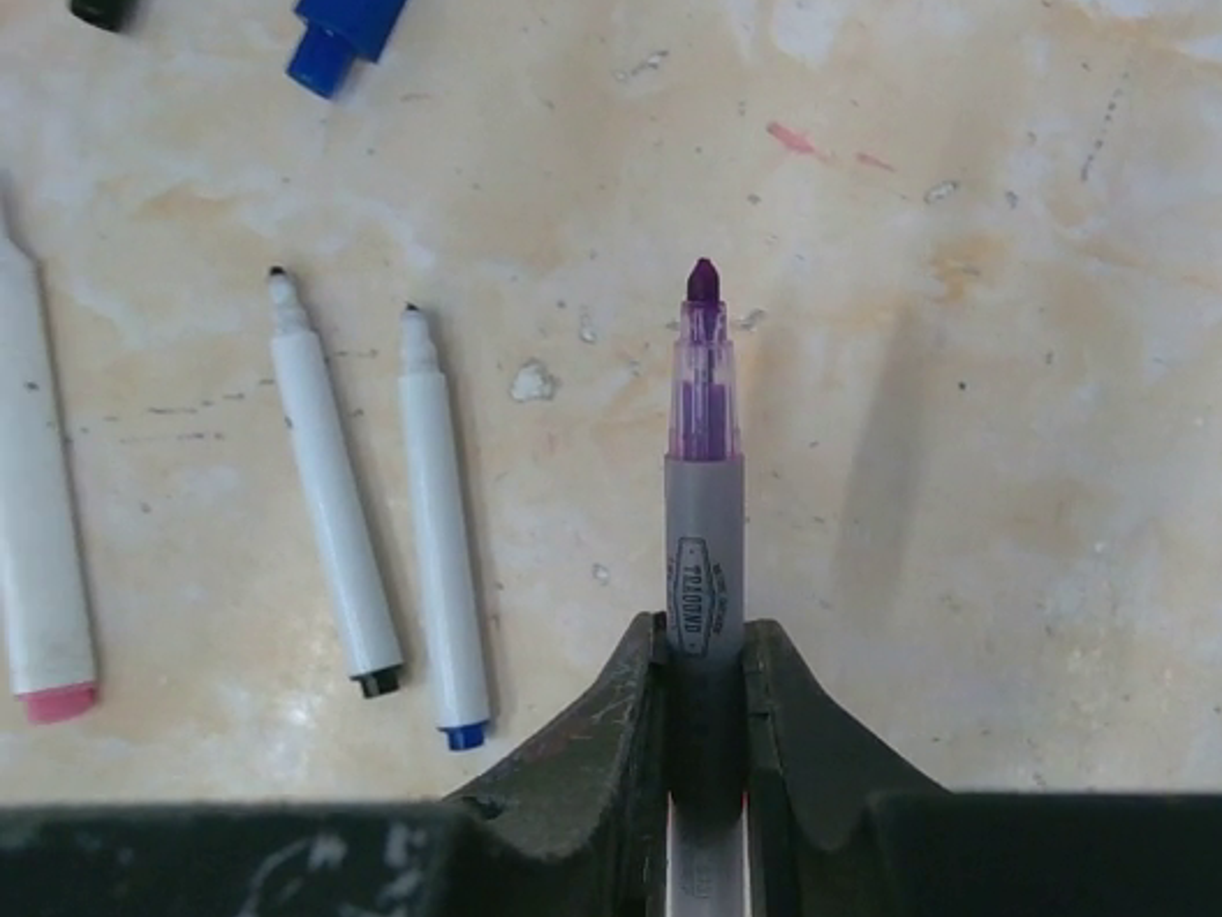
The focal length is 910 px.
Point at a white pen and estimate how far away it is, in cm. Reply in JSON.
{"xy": [362, 610], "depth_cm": 17.1}
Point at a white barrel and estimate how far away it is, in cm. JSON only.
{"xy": [42, 596], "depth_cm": 17.4}
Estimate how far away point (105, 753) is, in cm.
18.2
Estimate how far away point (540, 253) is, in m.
0.175
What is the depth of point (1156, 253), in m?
0.166
